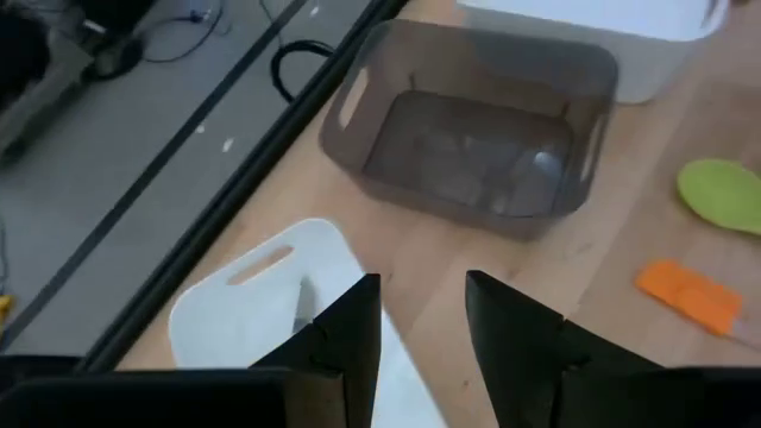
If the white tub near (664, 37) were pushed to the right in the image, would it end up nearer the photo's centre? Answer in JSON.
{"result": "no"}
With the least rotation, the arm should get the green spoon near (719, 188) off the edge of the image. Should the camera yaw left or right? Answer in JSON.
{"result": "left"}
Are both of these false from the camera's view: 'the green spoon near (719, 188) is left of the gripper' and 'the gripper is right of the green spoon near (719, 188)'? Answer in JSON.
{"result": "yes"}
